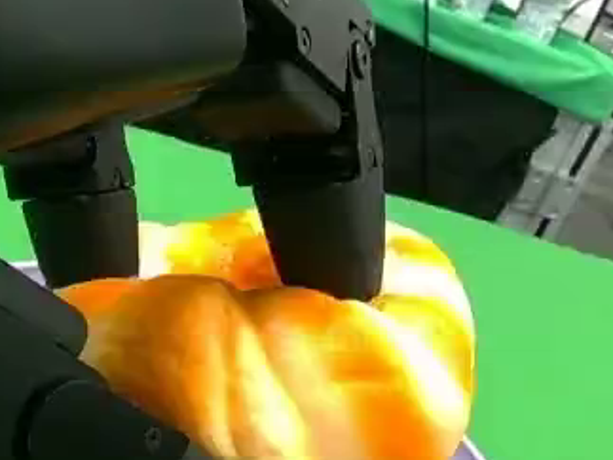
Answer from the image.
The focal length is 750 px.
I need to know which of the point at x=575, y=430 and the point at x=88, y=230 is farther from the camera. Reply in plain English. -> Of the point at x=575, y=430 and the point at x=88, y=230, the more remote from the camera is the point at x=575, y=430.
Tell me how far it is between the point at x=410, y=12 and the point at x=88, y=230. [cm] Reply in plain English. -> Measured in 3D, the distance from the point at x=410, y=12 to the point at x=88, y=230 is 79 centimeters.
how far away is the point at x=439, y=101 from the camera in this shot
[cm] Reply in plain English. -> From the viewpoint of this photo, the point at x=439, y=101 is 93 centimeters away.
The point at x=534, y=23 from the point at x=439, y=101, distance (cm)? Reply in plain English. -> The real-world distance between the point at x=534, y=23 and the point at x=439, y=101 is approximately 16 centimeters.
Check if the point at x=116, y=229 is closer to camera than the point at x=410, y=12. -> Yes.
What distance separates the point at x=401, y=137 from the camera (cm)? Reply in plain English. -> The point at x=401, y=137 appears at a camera distance of 95 centimeters.
